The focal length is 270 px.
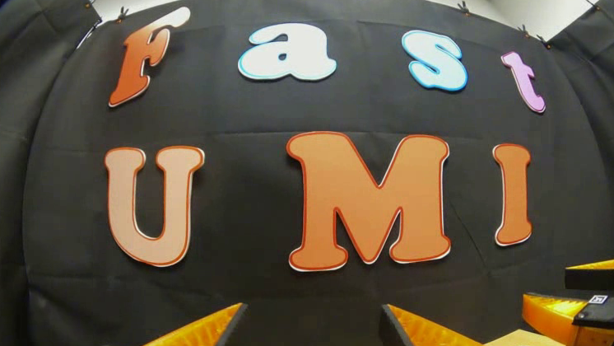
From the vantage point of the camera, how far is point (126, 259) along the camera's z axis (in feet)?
1.493

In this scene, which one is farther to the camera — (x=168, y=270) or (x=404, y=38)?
(x=404, y=38)

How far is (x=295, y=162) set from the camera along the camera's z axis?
1.764 feet

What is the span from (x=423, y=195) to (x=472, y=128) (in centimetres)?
25.2

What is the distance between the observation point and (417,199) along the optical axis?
526 mm

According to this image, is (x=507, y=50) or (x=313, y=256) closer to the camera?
(x=313, y=256)

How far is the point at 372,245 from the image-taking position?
0.506 metres

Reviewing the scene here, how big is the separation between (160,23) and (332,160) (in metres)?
0.734

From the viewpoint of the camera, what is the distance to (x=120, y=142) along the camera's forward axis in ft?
1.686

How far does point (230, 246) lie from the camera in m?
0.497

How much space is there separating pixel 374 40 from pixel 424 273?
0.670 m

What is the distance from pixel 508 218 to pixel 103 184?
1.001 metres

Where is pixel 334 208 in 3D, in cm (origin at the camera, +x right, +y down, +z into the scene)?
(5.5, 7.9, 51.6)

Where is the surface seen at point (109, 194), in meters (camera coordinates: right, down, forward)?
(-0.454, 0.044, 0.480)

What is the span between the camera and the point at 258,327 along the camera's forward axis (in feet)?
1.522

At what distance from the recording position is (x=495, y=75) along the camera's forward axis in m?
0.611

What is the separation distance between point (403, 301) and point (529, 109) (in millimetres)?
777

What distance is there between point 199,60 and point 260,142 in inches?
12.78

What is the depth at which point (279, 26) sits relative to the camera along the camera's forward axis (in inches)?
24.09

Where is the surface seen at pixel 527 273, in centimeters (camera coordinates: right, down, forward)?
(65.6, 31.9, 51.6)
